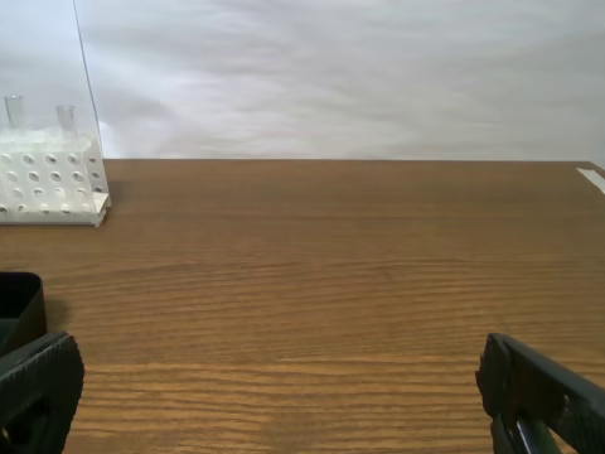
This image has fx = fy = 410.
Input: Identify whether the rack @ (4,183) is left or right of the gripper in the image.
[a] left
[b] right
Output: a
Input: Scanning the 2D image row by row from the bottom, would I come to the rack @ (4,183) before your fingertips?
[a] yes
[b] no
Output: b
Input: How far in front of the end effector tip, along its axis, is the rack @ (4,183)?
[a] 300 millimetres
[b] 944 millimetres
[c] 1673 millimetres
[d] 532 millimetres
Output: a
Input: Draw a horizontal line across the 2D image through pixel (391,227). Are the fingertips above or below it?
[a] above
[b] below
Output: b
